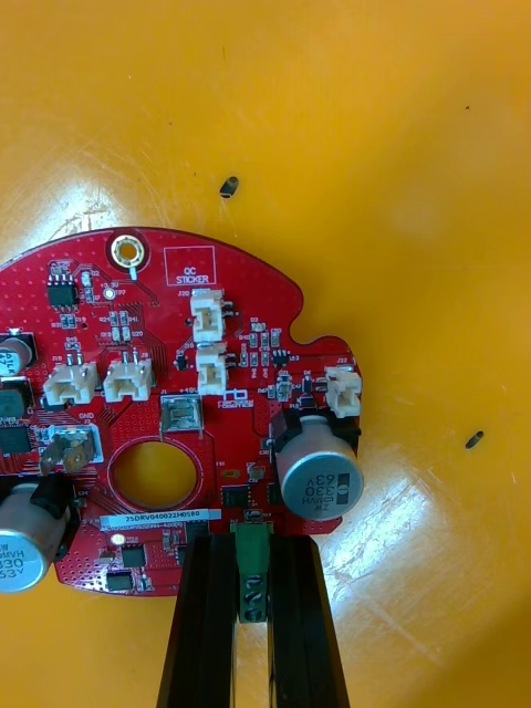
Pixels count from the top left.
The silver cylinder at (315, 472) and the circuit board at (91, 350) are 5 cm apart.
